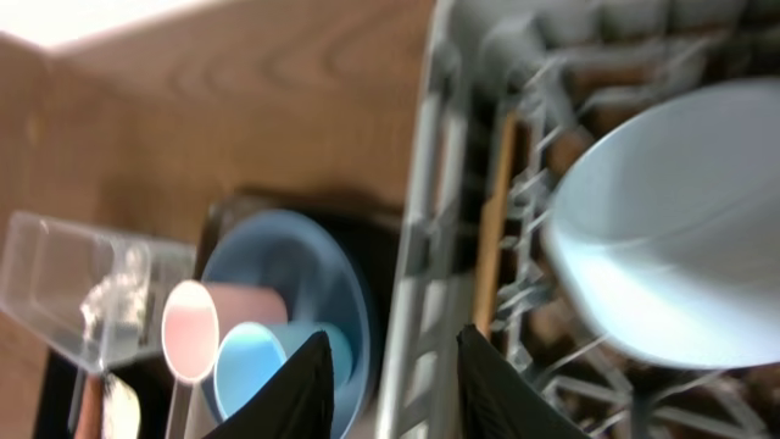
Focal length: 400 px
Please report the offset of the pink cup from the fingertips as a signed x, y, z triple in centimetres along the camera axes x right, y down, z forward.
(-14.6, 3.8, 22.7)
